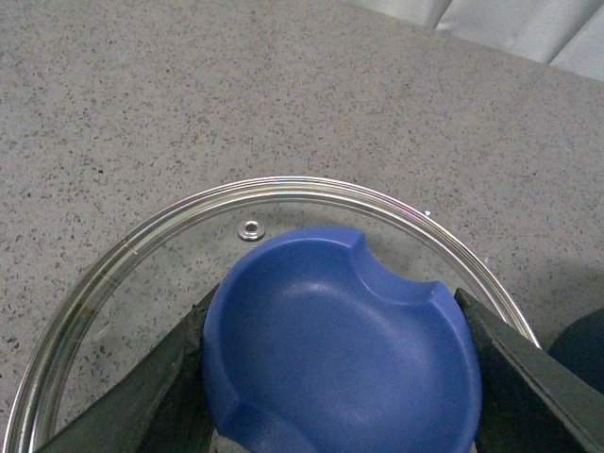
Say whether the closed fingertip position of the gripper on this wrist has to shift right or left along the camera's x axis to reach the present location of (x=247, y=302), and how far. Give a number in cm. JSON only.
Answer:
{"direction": "left", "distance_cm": 2.2}

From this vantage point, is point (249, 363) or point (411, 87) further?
point (411, 87)

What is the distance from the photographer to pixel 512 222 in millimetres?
237

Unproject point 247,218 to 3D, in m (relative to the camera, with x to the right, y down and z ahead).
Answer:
(-0.028, -0.007, 0.193)

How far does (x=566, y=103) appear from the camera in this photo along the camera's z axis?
1.129ft

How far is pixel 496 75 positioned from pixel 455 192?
0.183 metres

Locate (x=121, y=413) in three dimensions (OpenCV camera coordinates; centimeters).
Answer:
(-2.9, 2.9, 6.1)

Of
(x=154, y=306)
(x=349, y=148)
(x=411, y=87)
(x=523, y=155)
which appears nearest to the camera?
(x=154, y=306)

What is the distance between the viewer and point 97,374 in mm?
142

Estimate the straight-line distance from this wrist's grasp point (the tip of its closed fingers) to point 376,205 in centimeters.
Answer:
6.8

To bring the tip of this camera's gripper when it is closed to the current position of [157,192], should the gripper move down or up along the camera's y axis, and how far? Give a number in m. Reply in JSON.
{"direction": "up", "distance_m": 0.039}

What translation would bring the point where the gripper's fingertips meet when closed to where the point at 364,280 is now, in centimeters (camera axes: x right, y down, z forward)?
(0.4, -0.7, -1.4)

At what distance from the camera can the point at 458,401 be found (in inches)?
2.90

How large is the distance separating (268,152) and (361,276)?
158 mm

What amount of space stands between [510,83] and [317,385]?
36.9 cm

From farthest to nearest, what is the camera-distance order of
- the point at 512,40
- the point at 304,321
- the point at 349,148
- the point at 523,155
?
1. the point at 512,40
2. the point at 523,155
3. the point at 349,148
4. the point at 304,321

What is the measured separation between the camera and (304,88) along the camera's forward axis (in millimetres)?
277

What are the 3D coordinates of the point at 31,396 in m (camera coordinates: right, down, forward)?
(-0.074, 0.045, 0.103)

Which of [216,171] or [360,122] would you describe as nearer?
[216,171]

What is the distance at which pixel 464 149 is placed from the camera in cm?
27.2

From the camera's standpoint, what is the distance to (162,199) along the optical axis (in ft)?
0.644

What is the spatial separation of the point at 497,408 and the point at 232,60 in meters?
0.277

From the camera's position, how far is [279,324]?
0.084 m

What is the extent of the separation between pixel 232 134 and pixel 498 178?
18.3 cm

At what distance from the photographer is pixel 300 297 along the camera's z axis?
0.286ft

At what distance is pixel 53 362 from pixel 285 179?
0.336 feet
